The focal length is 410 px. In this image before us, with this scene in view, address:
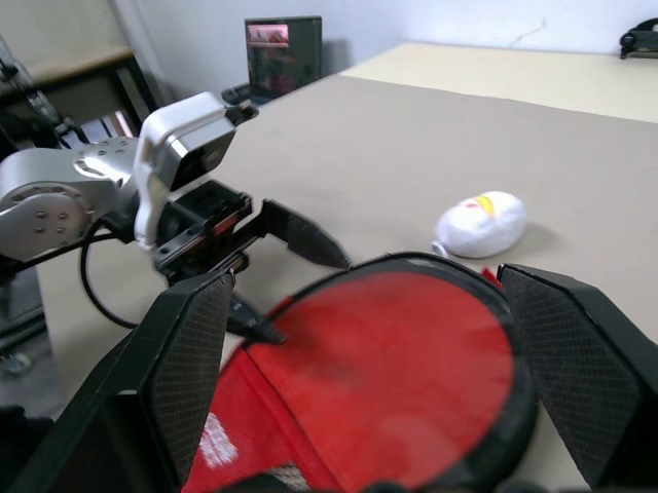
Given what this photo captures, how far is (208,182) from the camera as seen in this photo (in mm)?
274

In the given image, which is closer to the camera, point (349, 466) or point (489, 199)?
point (349, 466)

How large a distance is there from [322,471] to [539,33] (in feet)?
2.540

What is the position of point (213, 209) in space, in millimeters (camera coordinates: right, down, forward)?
(-70, -25, 253)

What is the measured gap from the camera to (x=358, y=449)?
0.221 meters

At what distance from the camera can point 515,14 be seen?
700 mm

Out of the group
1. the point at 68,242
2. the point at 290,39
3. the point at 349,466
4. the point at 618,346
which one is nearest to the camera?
the point at 618,346

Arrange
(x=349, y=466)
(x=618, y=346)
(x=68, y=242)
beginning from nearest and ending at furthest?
(x=618, y=346)
(x=349, y=466)
(x=68, y=242)

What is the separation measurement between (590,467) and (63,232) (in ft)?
1.071

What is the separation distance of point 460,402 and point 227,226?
0.579 feet

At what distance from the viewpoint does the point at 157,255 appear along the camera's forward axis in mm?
238

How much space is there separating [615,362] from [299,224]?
221 millimetres

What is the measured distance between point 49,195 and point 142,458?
265 millimetres

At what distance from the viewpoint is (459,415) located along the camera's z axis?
223mm

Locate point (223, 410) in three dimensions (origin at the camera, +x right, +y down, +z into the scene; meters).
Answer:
(-0.063, 0.101, 0.252)

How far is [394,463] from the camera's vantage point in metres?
0.211

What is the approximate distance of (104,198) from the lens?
28.8 centimetres

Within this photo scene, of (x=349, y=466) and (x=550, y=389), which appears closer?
(x=550, y=389)

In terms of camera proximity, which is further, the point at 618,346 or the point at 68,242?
the point at 68,242

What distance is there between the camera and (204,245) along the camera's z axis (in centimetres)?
25.6

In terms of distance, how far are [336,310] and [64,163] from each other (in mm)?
222

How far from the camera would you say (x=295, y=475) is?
21.6cm

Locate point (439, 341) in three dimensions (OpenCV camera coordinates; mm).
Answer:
(74, 59, 260)
